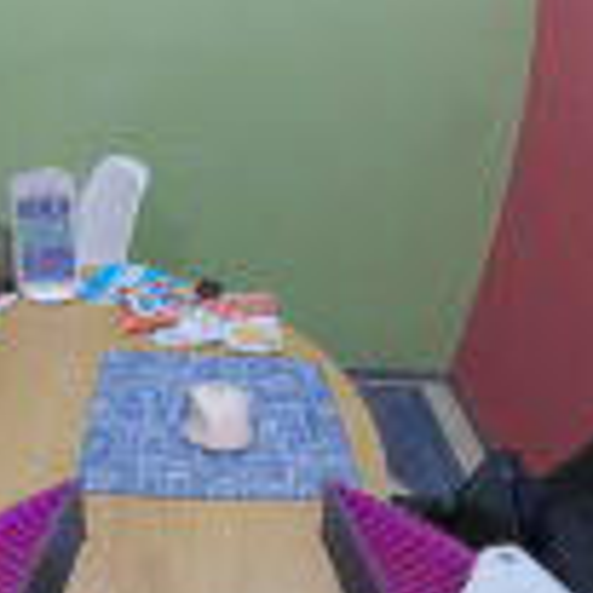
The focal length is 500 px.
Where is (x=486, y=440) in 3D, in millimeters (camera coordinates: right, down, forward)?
(722, 518, 1725)

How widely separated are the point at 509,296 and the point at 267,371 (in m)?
1.303

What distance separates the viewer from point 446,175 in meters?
1.642

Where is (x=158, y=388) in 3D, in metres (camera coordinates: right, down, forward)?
(-0.168, 0.114, 0.597)

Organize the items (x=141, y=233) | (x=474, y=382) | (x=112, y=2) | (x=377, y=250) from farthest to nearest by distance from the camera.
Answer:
(x=474, y=382), (x=377, y=250), (x=141, y=233), (x=112, y=2)

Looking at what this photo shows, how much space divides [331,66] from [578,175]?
831mm

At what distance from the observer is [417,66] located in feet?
4.737

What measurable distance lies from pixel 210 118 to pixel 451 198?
2.824 ft

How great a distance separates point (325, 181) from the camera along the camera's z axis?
1.579m

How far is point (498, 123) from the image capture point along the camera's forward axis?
5.185ft

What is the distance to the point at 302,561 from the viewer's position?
0.422m

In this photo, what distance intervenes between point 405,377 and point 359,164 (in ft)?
2.961

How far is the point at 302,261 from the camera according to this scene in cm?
170.4

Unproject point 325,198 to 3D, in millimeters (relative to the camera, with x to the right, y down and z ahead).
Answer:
(99, -314, 1609)

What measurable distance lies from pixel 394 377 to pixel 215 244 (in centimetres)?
91.4

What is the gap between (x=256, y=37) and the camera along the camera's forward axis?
52.19 inches

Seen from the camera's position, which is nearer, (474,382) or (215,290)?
(215,290)

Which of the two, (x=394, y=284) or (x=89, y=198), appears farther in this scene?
(x=394, y=284)

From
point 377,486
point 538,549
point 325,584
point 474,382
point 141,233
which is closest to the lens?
point 325,584

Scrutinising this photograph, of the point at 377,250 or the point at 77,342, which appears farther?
the point at 377,250

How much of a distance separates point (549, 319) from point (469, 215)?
479 millimetres

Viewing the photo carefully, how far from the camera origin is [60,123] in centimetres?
132.9

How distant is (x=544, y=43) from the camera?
4.633 feet
